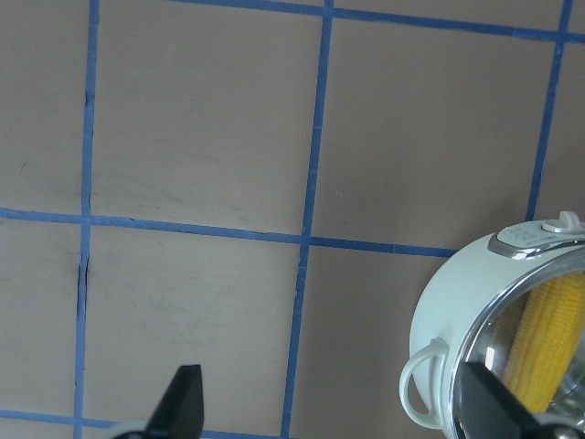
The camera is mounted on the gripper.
the pot at column 448, row 303 distance from point column 178, row 137	31.8 cm
lens-to-pot at column 448, row 303 distance	38.8 cm
point column 239, row 183 depth from viewpoint	45.8 cm
depth to point column 178, row 137	45.2 cm
distance from camera to point column 135, row 380	48.5 cm
point column 281, row 244 depth from viewpoint	46.6 cm
estimated 3D distance, point column 281, row 244 to point column 569, row 276	27.6 cm
point column 18, row 193 z distance from camera	45.9 cm
